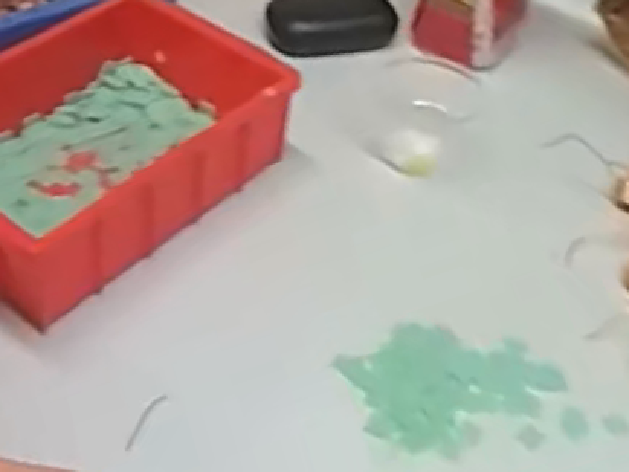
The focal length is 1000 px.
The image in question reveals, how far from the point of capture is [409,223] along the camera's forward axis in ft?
1.83

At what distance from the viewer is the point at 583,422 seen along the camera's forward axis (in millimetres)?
484

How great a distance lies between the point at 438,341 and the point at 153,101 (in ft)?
0.74

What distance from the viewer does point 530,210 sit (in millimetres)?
581

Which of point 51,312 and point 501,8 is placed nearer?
point 51,312

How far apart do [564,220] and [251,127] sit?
0.19 metres

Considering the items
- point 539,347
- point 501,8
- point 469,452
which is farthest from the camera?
point 501,8

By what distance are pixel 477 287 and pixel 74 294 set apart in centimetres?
20.9

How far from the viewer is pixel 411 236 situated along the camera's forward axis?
0.55 metres

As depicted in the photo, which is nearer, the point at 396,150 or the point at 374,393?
the point at 374,393

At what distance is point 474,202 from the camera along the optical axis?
57.9 cm

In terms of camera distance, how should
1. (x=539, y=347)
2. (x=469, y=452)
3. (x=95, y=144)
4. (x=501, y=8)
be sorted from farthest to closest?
(x=501, y=8)
(x=95, y=144)
(x=539, y=347)
(x=469, y=452)

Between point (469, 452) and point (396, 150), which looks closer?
point (469, 452)

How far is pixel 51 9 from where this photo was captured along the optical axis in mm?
564

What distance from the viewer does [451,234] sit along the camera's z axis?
1.835ft

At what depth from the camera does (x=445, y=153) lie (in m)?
0.61

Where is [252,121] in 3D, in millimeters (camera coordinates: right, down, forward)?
(-33, -61, 534)

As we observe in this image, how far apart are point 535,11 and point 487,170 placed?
0.677 ft

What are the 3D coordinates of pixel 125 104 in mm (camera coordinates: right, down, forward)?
(-114, -79, 594)

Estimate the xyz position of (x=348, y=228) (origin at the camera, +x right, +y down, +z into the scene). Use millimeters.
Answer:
(18, -4, 551)

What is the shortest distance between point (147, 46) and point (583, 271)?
0.924ft

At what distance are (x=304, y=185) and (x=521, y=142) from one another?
0.13 meters

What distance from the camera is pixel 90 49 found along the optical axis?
57.8cm
